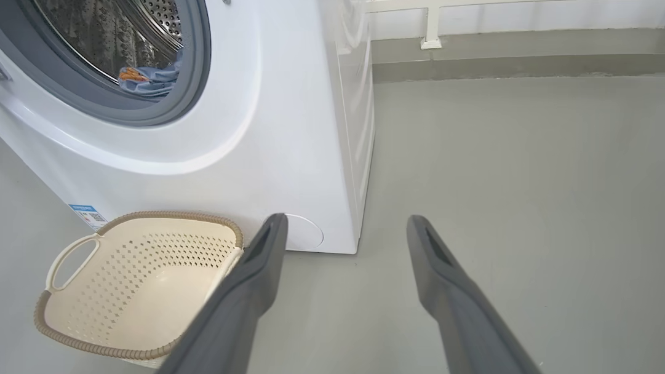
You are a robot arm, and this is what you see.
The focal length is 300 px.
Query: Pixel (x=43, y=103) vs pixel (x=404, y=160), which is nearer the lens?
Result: pixel (x=43, y=103)
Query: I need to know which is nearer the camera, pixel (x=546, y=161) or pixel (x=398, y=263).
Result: pixel (x=398, y=263)
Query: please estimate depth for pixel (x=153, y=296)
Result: 0.558 m
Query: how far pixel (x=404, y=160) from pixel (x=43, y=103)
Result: 0.665 m
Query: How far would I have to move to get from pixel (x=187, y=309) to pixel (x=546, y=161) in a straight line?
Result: 0.777 m
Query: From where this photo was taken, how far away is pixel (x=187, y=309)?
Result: 0.529 m
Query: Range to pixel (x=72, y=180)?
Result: 0.516 m
